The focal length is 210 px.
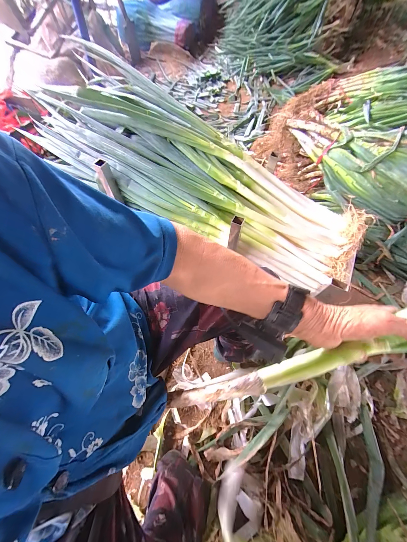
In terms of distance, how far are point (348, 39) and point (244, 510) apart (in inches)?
105.78

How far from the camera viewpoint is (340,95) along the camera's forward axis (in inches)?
41.77

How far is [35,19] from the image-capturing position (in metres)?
1.226

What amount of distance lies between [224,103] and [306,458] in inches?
70.21

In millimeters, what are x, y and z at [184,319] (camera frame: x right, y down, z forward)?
(-34, 86, 377)

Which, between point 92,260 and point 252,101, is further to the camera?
point 252,101

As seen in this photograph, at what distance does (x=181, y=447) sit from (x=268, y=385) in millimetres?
505

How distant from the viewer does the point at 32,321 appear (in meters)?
0.172

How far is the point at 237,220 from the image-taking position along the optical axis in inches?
19.01

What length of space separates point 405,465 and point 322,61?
2.070 metres

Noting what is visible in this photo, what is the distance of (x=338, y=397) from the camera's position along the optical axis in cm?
64.6

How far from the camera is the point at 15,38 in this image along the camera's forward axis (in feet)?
4.096

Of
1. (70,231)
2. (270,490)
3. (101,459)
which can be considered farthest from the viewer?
(270,490)

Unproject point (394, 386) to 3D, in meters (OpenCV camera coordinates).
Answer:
(0.643, 0.387, 0.712)

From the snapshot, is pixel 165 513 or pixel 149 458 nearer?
pixel 165 513

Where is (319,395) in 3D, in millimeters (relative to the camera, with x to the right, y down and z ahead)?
(367, 393, 669)

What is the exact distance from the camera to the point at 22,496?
17.2 cm

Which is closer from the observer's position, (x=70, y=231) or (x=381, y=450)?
(x=70, y=231)

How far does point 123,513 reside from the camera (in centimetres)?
31.0

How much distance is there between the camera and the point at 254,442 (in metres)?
0.621

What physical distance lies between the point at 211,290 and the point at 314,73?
191.6 centimetres

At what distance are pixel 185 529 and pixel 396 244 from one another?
1080mm

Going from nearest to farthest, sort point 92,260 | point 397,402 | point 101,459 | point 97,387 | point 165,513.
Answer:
point 92,260 < point 97,387 < point 101,459 < point 165,513 < point 397,402
